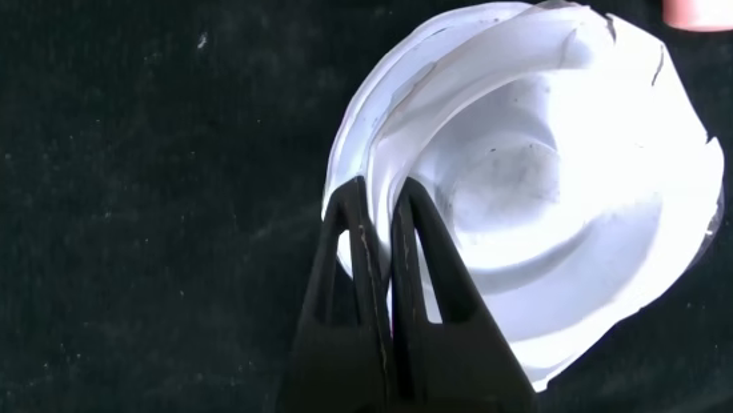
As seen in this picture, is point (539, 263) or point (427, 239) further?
point (539, 263)

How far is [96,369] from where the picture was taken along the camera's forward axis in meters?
0.119

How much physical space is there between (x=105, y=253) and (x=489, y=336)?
9.5cm

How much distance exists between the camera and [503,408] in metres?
0.063

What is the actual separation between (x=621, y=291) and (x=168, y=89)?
13.2 cm

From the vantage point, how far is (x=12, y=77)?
0.089m

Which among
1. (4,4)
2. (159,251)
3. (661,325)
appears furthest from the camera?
(661,325)

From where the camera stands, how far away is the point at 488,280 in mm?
128

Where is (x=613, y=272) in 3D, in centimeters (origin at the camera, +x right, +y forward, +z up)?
(7.0, 12.7, -1.9)

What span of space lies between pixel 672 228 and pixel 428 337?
93 millimetres

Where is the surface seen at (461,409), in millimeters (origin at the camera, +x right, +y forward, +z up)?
(13, 62, -29)

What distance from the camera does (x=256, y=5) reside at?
0.094m

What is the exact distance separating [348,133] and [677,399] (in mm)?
186

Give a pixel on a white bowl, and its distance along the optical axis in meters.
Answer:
(560,208), 0.125 meters

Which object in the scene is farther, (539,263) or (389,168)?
(539,263)

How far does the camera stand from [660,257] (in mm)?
126

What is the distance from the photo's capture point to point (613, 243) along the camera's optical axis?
128 mm

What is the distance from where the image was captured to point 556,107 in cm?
11.3
